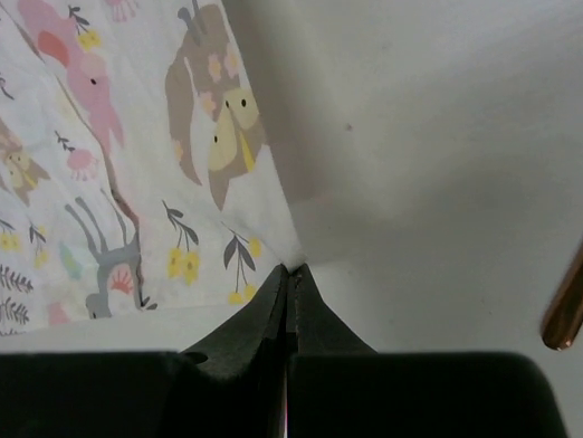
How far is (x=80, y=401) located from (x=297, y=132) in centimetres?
14.5

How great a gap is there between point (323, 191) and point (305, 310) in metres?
0.082

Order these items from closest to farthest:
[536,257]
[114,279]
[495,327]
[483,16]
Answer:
[483,16], [536,257], [495,327], [114,279]

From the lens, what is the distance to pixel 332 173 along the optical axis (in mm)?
170

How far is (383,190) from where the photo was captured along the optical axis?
6.38 inches

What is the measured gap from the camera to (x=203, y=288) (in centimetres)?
20.8

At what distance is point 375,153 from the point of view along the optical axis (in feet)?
0.515

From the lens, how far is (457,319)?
17.2cm

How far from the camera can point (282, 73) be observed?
0.527 feet

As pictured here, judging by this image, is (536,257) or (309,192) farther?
(309,192)

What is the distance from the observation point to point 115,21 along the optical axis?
0.528ft

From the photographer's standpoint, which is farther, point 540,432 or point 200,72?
point 200,72

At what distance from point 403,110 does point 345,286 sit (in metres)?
0.082

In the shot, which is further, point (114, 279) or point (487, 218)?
point (114, 279)

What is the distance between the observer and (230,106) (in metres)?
0.154

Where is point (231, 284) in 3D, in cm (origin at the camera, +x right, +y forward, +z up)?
(-2.6, 19.6, -2.9)

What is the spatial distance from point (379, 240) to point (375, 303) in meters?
0.032

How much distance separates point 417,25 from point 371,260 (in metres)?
0.090

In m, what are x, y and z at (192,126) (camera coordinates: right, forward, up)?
(-0.037, 0.165, 0.034)

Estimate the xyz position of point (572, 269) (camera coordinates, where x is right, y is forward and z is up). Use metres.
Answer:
(0.093, 0.142, -0.017)

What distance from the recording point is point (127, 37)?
162mm

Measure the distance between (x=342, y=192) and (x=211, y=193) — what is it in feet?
0.168

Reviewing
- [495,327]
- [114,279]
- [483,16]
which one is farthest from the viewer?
[114,279]
